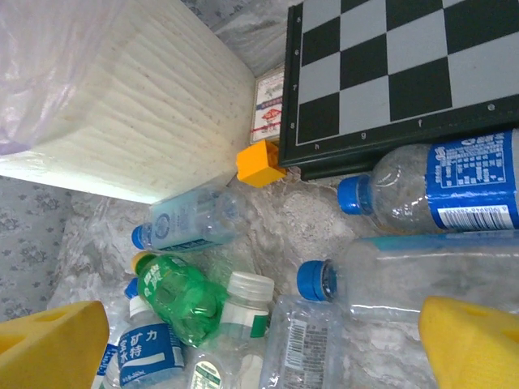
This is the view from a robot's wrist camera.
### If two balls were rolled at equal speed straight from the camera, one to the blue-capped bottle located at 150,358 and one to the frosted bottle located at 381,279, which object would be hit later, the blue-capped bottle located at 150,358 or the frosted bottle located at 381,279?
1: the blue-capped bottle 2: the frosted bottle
1

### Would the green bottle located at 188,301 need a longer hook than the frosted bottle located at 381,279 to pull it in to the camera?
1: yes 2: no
1

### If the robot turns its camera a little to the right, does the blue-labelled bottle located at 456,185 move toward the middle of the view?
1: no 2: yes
2

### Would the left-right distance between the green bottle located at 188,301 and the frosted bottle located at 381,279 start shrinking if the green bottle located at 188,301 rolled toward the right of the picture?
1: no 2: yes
2

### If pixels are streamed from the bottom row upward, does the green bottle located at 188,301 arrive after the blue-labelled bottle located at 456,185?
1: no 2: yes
1

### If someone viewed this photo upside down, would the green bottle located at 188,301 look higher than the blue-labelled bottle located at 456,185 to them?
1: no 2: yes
2

